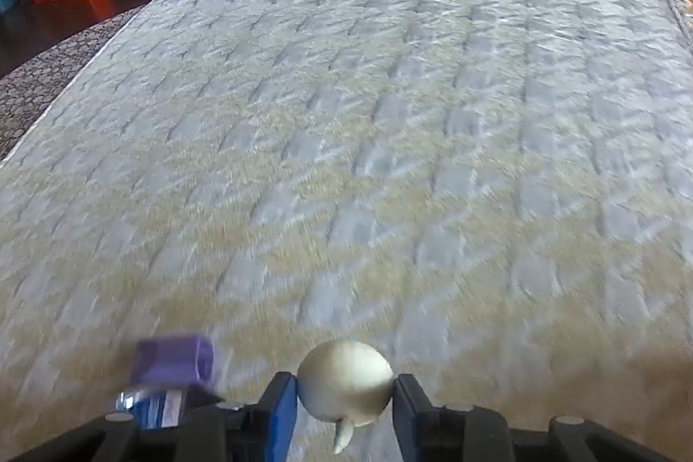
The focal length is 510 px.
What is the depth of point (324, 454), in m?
0.184
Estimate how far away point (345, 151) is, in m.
0.276
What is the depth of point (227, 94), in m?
0.326
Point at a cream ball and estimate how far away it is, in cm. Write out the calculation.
Location: (344, 379)
Edges: (312, 350), (374, 422)
Size in the image = √((374 - 312)² + (422 - 350)²) = 95 px
True size ≈ 2.6 cm
Depth = focal length · true size / size in the image = 510 · 2.6 / 95 = 14.0 cm
